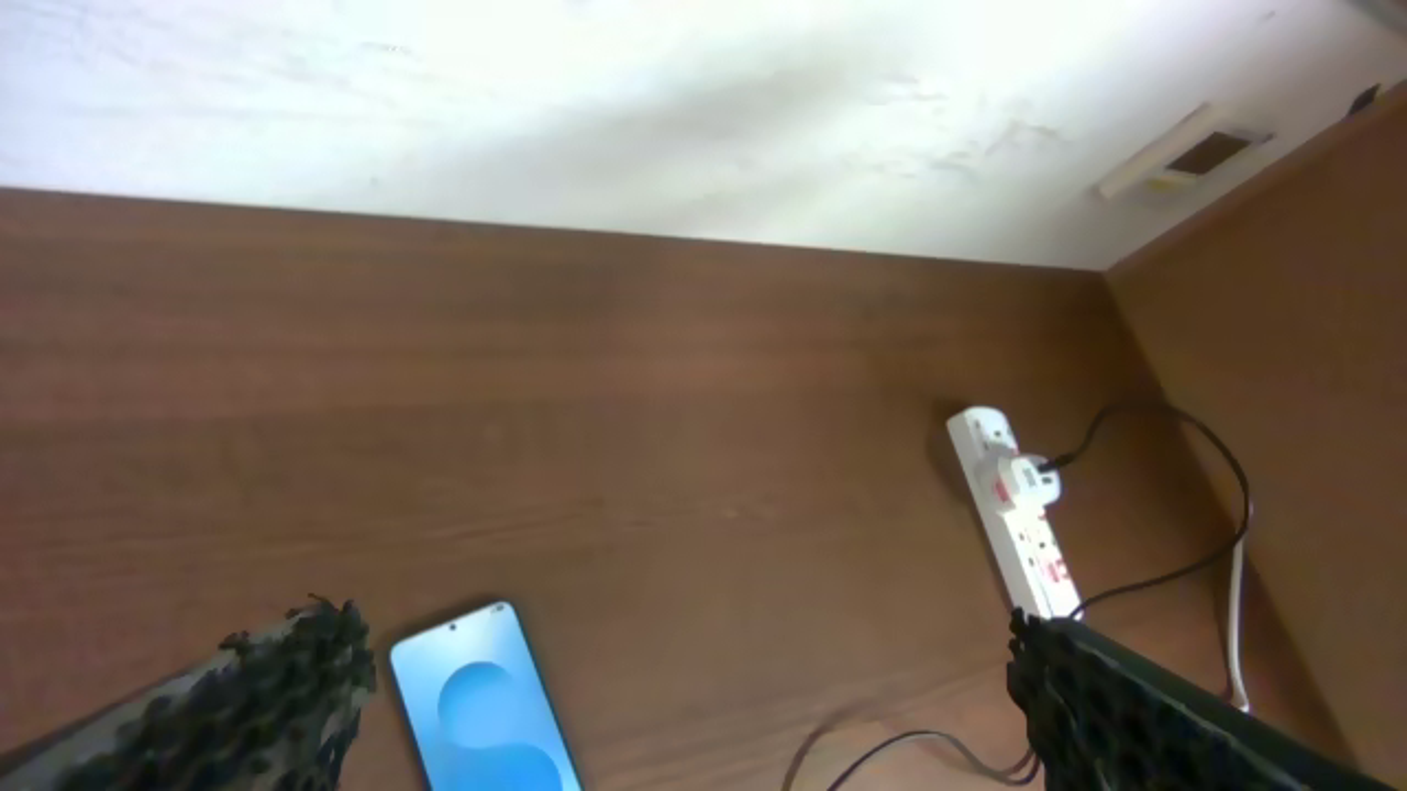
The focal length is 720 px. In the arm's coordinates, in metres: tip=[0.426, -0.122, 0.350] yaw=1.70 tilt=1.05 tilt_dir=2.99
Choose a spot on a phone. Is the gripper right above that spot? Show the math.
Phone: pixel (491, 745)
Where the gripper would land: (411, 766)
Gap right in the picture ~ 0.040 m
Gap up in the picture ~ 0.011 m
Picture right, in the arm's axes = (cos(yaw), sin(yaw)) = (cos(1.70), sin(1.70)) = (-0.129, 0.992)
Picture up, in the arm's axes = (-sin(yaw), cos(yaw)) = (-0.992, -0.129)
Move = gap right * picture right + gap up * picture up = 0.040 * (-0.129, 0.992) + 0.011 * (-0.992, -0.129) = (-0.016, 0.038) m
Goal = tip + move = (0.426, -0.122) + (-0.016, 0.038) = (0.410, -0.084) m
Length of the move = sqrt((-0.016)**2 + 0.038**2) = 0.041 m
Lined up (within 0.02 m)? 0.041 >= 0.02, so no
